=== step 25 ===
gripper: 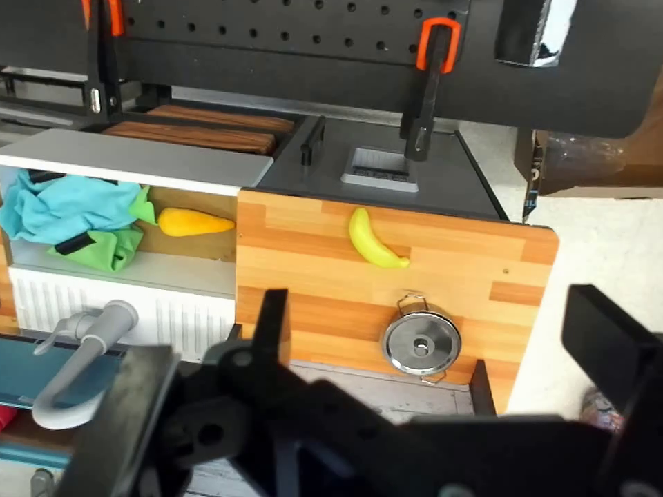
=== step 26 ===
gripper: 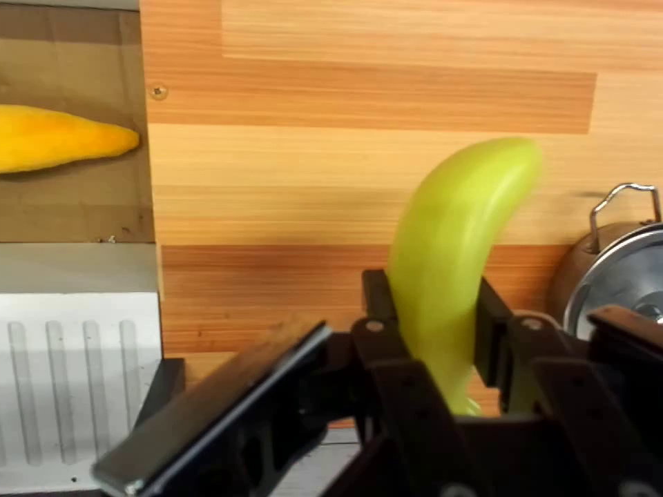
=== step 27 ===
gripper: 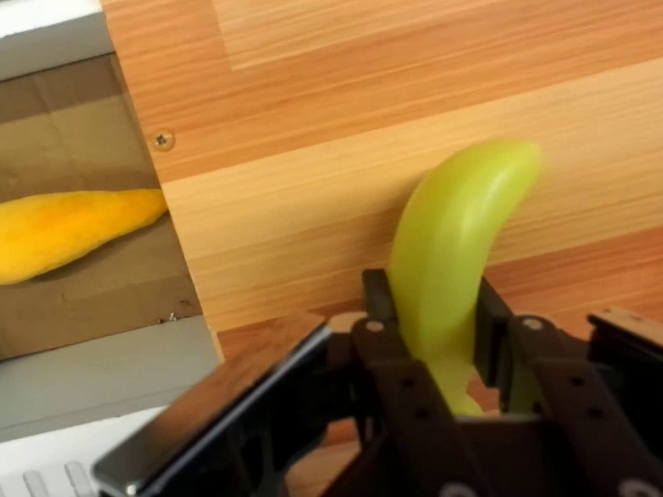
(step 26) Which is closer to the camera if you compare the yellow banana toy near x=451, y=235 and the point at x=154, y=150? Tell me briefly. The yellow banana toy near x=451, y=235, by the look of it.
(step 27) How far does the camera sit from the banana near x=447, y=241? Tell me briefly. 14.2 centimeters from the camera.
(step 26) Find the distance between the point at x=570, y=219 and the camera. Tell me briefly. Depth: 26.5 centimeters.
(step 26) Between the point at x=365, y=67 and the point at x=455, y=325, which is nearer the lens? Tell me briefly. That would be the point at x=455, y=325.
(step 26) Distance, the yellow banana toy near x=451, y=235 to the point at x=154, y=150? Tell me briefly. Looks like 16.3 centimeters.
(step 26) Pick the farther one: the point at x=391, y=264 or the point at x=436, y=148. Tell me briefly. I think the point at x=436, y=148.
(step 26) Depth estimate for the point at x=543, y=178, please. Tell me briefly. The point at x=543, y=178 sits about 25.9 centimeters away.
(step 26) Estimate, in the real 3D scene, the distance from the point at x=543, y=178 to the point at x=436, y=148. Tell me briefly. About 5.9 centimeters, straight-line.
